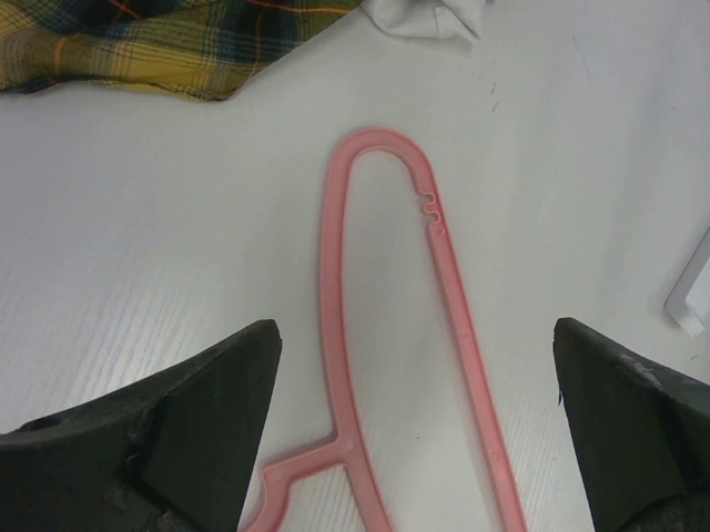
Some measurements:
Q1. Would you say the plaid shirt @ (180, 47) is less than 10 cm from the gripper's fingertips? Return a boolean.
A1. false

